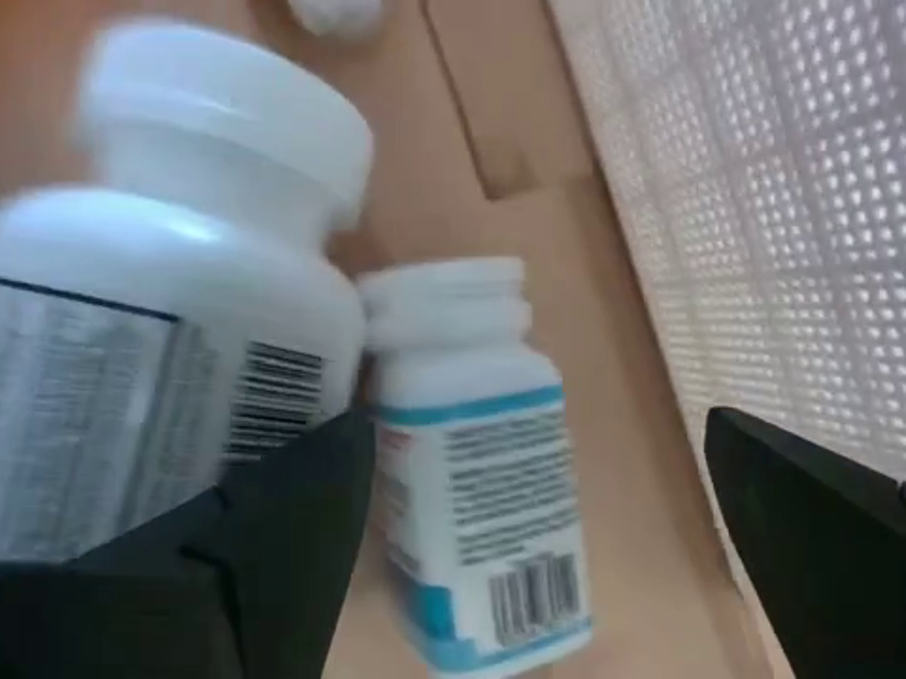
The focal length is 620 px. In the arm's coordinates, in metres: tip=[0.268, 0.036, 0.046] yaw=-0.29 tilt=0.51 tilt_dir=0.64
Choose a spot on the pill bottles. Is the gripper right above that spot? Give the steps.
Pill bottles: pixel (463, 444)
Where the gripper would land: (533, 438)
Gap right in the picture ≈ -0.015 m
Gap up in the picture ≈ 0.000 m
Picture right, in the arm's axes = (cos(yaw), sin(yaw)) = (cos(-0.29), sin(-0.29)) = (0.958, -0.286)
Picture up, in the arm's axes = (-sin(yaw), cos(yaw)) = (0.286, 0.958)
Move = gap right × picture right + gap up × picture up = -0.015 × (0.958, -0.286) + 0.000 × (0.286, 0.958) = (-0.014, 0.004) m
Goal = tip + move = (0.268, 0.036) + (-0.014, 0.004) = (0.254, 0.040) m
Distance to move = √((-0.014)² + 0.004²) = 0.015 m
Lined up (within 0.02 m)? 0.015 < 0.02, so yes
